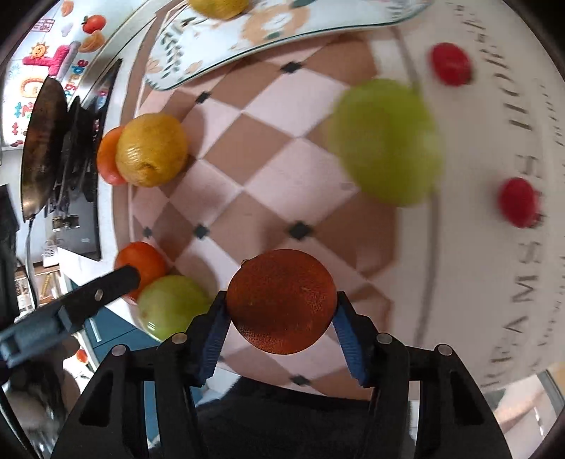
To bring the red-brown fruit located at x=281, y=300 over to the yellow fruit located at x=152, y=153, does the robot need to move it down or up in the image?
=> Up
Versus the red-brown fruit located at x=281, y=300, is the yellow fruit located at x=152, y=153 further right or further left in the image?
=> Left
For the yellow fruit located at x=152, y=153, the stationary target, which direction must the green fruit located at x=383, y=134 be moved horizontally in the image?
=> Left
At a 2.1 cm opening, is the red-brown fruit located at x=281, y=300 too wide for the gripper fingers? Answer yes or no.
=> Yes
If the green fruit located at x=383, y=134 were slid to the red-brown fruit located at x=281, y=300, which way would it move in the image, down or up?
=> Down
